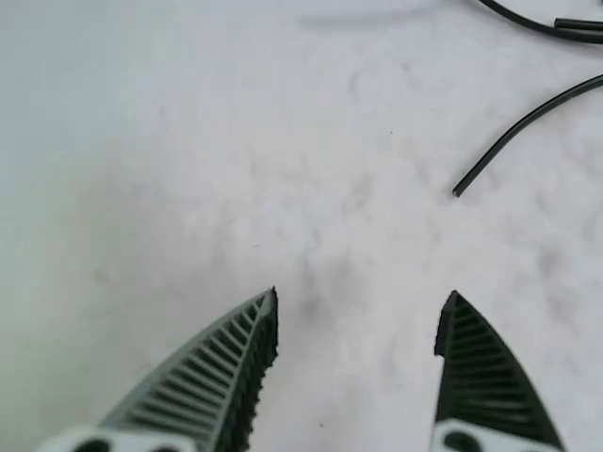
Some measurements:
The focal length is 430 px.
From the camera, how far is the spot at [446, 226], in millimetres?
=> 153 mm
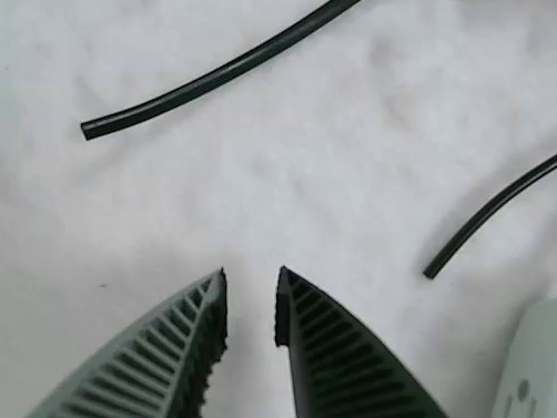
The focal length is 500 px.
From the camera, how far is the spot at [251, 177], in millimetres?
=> 130 mm
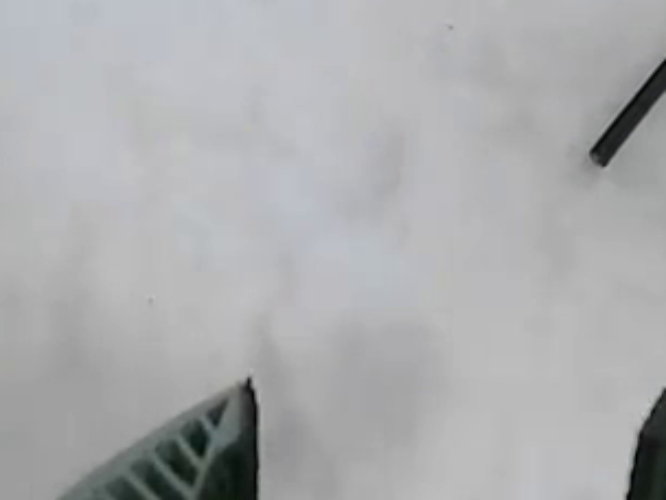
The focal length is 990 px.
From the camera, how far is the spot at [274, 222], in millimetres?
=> 163 mm
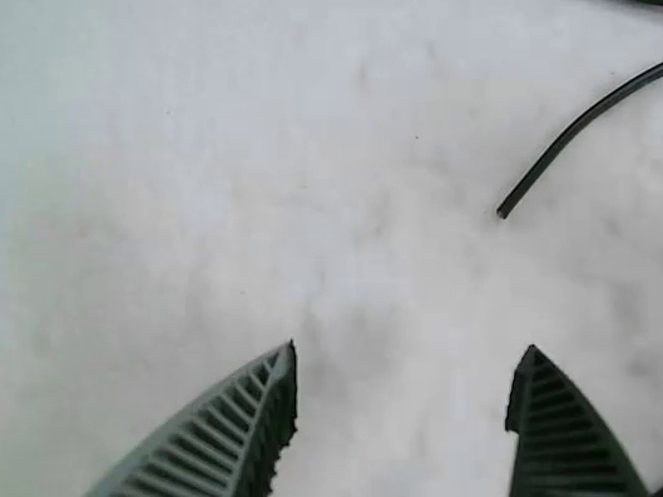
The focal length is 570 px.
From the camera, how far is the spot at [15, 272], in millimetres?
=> 175 mm
